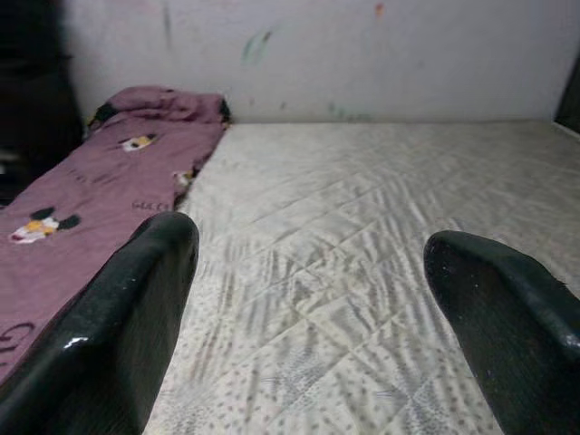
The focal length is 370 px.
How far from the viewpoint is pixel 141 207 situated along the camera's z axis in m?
0.82

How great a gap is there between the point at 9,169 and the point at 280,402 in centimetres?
111.4

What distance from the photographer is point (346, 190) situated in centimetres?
90.1

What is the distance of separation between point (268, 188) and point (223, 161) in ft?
0.71

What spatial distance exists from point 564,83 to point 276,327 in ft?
4.39

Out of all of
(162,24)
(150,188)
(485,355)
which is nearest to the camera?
(485,355)

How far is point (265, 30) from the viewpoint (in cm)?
120.2

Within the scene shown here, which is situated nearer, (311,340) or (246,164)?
(311,340)

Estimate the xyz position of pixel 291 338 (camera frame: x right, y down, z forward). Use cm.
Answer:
(-0.2, 17.5, 53.4)

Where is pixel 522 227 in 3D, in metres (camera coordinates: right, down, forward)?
(0.481, 0.020, 0.767)

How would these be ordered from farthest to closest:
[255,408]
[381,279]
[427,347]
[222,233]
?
[222,233] → [381,279] → [427,347] → [255,408]

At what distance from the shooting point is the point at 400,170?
3.254ft

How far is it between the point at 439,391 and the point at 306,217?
434 millimetres

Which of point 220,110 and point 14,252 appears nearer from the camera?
point 14,252

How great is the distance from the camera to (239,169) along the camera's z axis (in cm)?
100.8

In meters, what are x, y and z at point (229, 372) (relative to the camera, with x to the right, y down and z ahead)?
(-0.084, 0.207, 0.489)

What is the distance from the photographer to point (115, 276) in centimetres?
6.7

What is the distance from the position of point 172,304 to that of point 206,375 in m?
0.45

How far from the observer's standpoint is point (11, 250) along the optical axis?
70.0 centimetres

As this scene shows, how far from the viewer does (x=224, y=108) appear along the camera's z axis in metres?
1.26

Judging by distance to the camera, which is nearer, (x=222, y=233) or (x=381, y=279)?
(x=381, y=279)

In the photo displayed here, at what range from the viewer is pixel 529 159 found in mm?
1049

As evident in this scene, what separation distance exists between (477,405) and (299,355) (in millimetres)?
226
